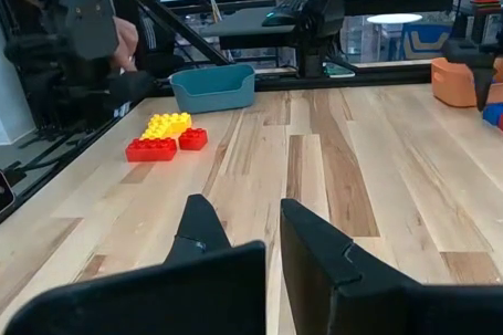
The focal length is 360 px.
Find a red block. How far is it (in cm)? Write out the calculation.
Pixel: (194, 138)
Opposite edges: (179, 139), (207, 139)
Apparent size = 207 − 179 = 28 px
Actual size ≈ 4.0 cm
Distance = focal length × actual size / apparent size = 360 × 4.0 / 28 = 51.4 cm
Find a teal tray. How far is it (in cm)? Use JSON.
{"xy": [226, 80], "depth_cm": 72.1}
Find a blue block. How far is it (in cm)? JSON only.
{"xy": [493, 111], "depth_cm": 51.4}
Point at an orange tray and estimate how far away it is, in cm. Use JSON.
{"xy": [451, 76], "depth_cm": 56.0}
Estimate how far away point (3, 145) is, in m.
2.952
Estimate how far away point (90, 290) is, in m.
0.039
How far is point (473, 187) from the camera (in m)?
0.380
